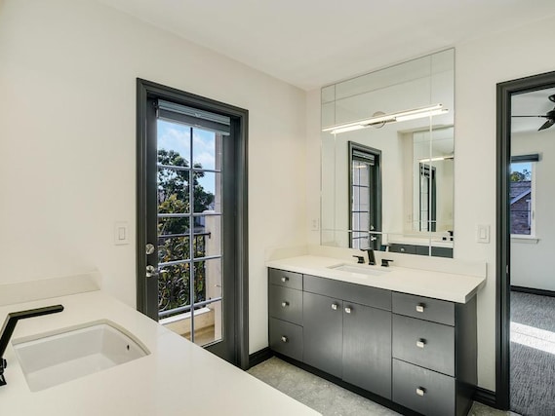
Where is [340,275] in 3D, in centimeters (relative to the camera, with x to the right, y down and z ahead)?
(46, 49, 232)

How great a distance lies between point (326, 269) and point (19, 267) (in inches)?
74.2

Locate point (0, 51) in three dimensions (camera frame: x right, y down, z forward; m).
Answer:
(-1.32, -0.75, 1.52)

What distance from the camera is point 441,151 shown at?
237 centimetres

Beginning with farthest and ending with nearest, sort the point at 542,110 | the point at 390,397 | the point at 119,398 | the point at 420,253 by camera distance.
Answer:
1. the point at 542,110
2. the point at 420,253
3. the point at 390,397
4. the point at 119,398

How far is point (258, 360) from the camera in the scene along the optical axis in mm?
2720

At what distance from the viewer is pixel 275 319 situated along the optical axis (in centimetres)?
278

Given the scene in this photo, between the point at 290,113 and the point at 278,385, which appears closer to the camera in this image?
the point at 278,385

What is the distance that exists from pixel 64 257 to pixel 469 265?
99.8 inches

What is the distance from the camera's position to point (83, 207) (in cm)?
177

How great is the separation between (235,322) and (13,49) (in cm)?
225

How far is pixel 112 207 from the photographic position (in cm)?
188

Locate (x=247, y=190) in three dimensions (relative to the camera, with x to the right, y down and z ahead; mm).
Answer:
(-249, -145, 2625)

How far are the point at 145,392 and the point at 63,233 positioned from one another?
1249mm

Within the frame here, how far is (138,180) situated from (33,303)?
83 cm

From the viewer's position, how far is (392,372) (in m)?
2.04

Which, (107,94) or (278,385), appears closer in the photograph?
(107,94)

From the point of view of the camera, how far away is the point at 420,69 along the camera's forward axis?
8.05ft

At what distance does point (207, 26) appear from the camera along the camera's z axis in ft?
6.82

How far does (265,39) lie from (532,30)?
170 centimetres

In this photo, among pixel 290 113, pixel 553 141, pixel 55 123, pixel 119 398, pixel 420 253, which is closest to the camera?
pixel 119 398

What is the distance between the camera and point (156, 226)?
7.02 ft
